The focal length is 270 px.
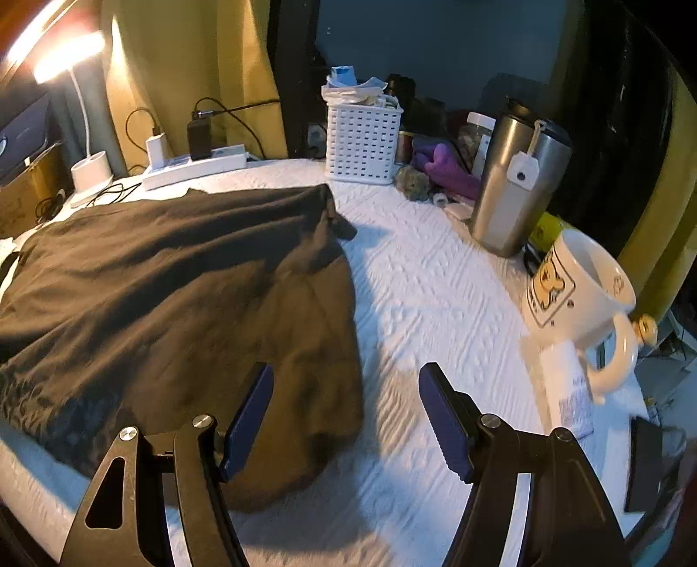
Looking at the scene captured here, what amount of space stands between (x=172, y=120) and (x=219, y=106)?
3.83 inches

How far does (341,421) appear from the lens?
0.139 m

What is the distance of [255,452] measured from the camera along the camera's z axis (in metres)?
0.119

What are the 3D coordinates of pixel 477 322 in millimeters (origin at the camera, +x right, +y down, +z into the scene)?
(106, 19, 199)

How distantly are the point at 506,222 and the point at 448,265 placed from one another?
73 mm

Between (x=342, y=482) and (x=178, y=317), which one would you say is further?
(x=178, y=317)

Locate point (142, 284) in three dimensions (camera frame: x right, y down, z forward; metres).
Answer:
(-0.164, -0.012, 0.169)

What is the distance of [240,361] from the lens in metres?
0.155

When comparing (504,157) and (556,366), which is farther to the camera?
(504,157)

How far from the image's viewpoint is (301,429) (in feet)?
0.429

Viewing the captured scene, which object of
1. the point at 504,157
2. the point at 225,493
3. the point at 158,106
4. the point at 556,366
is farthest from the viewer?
the point at 158,106

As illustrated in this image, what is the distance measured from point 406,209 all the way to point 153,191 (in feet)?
1.273

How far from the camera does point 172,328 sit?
157 mm

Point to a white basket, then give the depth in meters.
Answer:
[364, 144], 0.313 meters

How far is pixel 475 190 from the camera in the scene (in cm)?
31.6

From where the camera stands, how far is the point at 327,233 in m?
0.237

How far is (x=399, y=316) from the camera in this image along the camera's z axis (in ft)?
0.652

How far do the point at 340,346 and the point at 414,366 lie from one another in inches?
2.00
